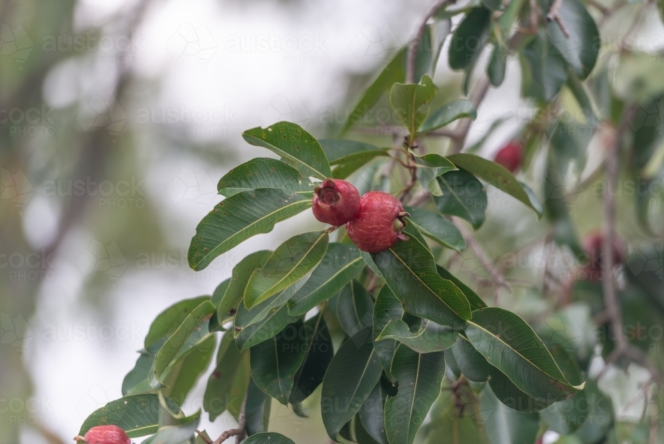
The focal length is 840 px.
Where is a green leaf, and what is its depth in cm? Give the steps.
Pixel: (242, 221)
Endpoints: (188, 253), (296, 193)
Apparent size = sqrt((296 - 188)**2 + (253 - 193)**2) = 124 px
Real size ~ 6.9 cm
Depth = focal length * real size / apparent size = 840 * 6.9 / 124 = 46.7 cm
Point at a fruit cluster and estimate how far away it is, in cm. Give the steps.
Pixel: (360, 214)
Endpoints: (314, 191), (407, 237)
Apparent size = sqrt((407 - 314)**2 + (237 - 191)**2) = 104 px
Real size ~ 5.7 cm
Depth = focal length * real size / apparent size = 840 * 5.7 / 104 = 46.0 cm
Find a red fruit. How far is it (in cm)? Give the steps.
Pixel: (377, 222)
Endpoints: (362, 250), (393, 196)
Apparent size = sqrt((393 - 362)**2 + (250 - 196)**2) = 62 px
Real size ~ 3.4 cm
Depth = focal length * real size / apparent size = 840 * 3.4 / 62 = 46.1 cm
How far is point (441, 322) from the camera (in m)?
0.464
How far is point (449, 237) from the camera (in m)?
0.531
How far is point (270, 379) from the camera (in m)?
0.506
